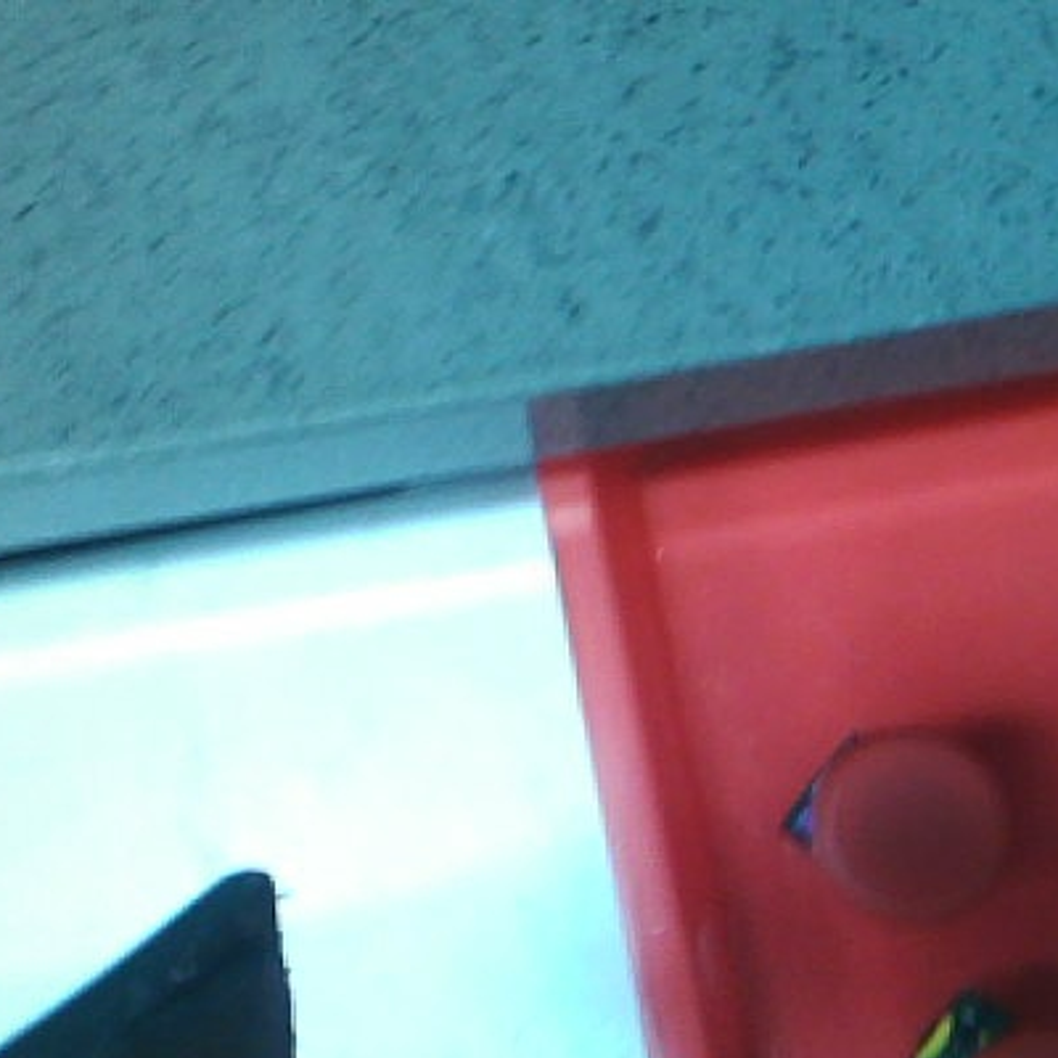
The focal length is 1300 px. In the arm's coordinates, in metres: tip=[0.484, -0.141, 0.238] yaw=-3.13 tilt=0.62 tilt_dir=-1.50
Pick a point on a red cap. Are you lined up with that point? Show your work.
Red cap: pixel (911, 818)
Going straight down, the gripper lands at: (741, 956)
Gap right in the image ≈ 0.033 m
Gap up in the image ≈ 0.025 m
Image right, in the arm's axes = (cos(yaw), sin(yaw)) = (cos(-3.13), sin(-3.13)) = (-1.000, -0.012)
Image up, in the arm's axes = (-sin(yaw), cos(yaw)) = (0.012, -1.000)
Move = gap right × image right + gap up × image up = 0.033 × (-1.000, -0.012) + 0.025 × (0.012, -1.000) = (-0.033, -0.025) m
Goal = tip + move = (0.484, -0.141) + (-0.033, -0.025) = (0.451, -0.166) m
Distance to move = √((-0.033)² + (-0.025)²) = 0.041 m
Lined up (within 0.02 m)? 0.041 ≥ 0.02, so no
